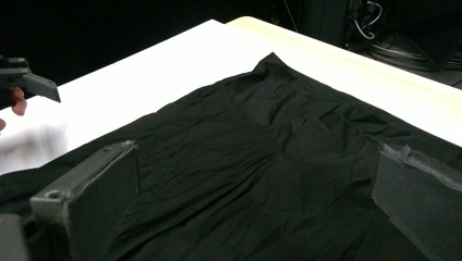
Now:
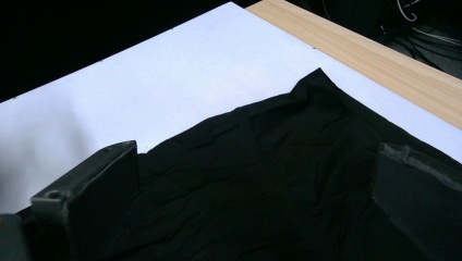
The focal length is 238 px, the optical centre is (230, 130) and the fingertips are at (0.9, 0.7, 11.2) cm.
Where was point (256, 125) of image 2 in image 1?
[230, 89]
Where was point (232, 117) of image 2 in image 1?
[214, 85]
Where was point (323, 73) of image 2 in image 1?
[275, 55]
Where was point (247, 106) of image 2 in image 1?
[224, 79]
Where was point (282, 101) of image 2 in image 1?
[248, 73]
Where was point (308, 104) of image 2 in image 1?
[266, 75]
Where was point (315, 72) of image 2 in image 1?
[270, 55]
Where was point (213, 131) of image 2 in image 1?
[201, 93]
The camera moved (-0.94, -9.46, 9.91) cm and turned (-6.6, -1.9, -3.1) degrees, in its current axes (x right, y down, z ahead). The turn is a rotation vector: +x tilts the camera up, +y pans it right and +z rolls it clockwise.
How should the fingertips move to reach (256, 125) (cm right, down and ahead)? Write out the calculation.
Match in image 1: (230, 89)
Lens distortion: small
With the camera's turn undone = (230, 89) rotated by (6.6, 1.9, 3.1) degrees = (241, 60)
Parallax in y = 60 - 125 = -65 px
Pixels from centre = 60 - 130 = -70 px
Depth = (focal length · move down - pixels from centre · move ahead) / parallax = (238 · (-9.46) - (-70) · 9.91) / (-65) = (-2251.48 - (-693.7)) / (-65) = -1557.78 / (-65) = 24.0 cm
Right of the camera = (x - centre x) · depth / focal length = (256 - 230) · 24.0 / 238 = 2.6 cm
Down from the camera = (y - centre y) · depth / focal length = (125 - 130) · 24.0 / 238 = -0.5 cm
From the fingertips = (right, down, depth) - fingertips = (2.6, -0.5, 24.0) - (0.9, 0.7, 11.2) = (1.7, -1.2, 12.8) cm
Between the fingers? no
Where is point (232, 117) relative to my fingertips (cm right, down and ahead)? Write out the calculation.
Match in image 1: (214, 85)
Lens distortion: small
With the camera's turn undone = (214, 85) rotated by (6.6, 1.9, 3.1) degrees = (225, 55)
Parallax in y = 55 - 117 = -62 px
Pixels from centre = 55 - 130 = -75 px
Depth = (focal length · move down - pixels from centre · move ahead) / parallax = (238 · (-9.46) - (-75) · 9.91) / (-62) = (-2251.48 - (-743.25)) / (-62) = -1508.23 / (-62) = 24.3 cm
Right of the camera = (x - centre x) · depth / focal length = (232 - 230) · 24.3 / 238 = 0.2 cm
Down from the camera = (y - centre y) · depth / focal length = (117 - 130) · 24.3 / 238 = -1.3 cm
From the fingertips = (right, down, depth) - fingertips = (0.2, -1.3, 24.3) - (0.9, 0.7, 11.2) = (-0.7, -2.0, 13.1) cm
Between the fingers? no
